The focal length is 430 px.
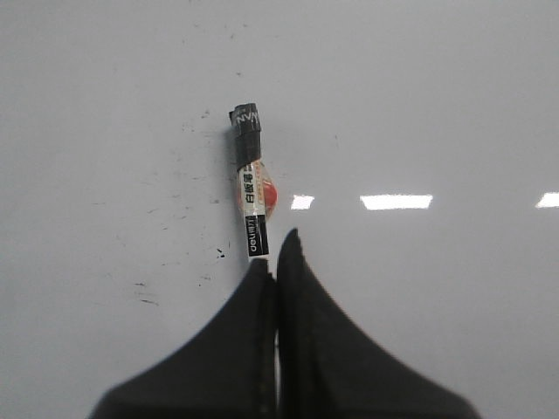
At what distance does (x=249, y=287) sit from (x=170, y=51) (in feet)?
0.91

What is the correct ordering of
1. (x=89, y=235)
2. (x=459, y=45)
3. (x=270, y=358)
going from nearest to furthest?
(x=270, y=358)
(x=89, y=235)
(x=459, y=45)

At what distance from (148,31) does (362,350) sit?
1.055 ft

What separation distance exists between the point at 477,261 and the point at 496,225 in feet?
0.10

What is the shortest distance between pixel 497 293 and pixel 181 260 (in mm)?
233

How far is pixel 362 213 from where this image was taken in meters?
0.33

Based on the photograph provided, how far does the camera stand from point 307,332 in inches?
3.15

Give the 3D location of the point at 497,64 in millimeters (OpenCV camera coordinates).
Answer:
(170, -99, 338)

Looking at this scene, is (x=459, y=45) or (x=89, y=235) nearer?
(x=89, y=235)

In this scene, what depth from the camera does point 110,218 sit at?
32.0 cm

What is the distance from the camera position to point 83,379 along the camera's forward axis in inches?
12.18

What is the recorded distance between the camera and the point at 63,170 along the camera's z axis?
0.32 metres

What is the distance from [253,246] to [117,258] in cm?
10.5

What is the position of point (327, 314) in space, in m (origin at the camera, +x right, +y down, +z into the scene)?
(0.010, 0.025, 0.087)

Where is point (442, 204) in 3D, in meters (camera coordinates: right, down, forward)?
(0.123, 0.011, 0.326)

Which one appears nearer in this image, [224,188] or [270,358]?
[270,358]

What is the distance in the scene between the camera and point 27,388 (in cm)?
30.7

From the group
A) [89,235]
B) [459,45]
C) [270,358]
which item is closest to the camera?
[270,358]

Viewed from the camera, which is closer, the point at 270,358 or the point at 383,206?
the point at 270,358

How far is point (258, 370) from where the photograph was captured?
0.213 ft

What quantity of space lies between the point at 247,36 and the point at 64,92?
14.6cm

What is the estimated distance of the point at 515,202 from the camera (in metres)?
0.33

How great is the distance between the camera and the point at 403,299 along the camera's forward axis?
0.31m
